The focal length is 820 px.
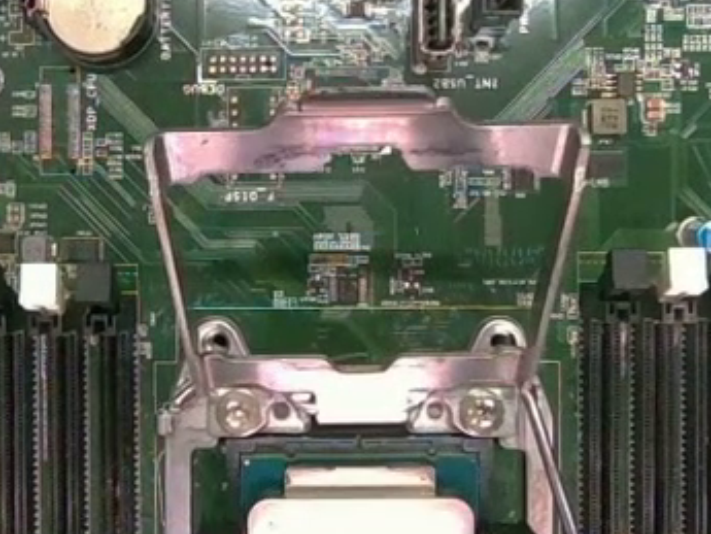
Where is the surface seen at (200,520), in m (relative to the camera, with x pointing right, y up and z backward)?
(-0.031, -0.050, -0.161)

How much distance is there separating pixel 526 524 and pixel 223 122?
9.6cm

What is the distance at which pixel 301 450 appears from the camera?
15.8cm

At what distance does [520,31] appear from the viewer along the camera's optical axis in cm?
16.2

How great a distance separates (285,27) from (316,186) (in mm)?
32

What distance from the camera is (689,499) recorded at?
0.163 metres

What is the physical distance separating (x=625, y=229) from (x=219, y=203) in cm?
8.1

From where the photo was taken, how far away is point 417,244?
0.163m

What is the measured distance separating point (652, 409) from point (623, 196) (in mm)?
42

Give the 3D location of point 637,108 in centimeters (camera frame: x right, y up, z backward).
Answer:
(5.6, 3.2, -16.3)

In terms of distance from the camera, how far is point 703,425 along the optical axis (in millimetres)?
162

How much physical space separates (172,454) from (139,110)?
0.069 m

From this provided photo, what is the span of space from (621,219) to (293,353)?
7.0 centimetres

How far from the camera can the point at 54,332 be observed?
0.502 ft

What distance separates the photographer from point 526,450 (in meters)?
0.162

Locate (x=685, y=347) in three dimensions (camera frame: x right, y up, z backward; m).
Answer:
(0.064, -0.015, -0.161)

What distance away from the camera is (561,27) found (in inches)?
6.38

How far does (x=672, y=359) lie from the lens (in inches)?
6.36
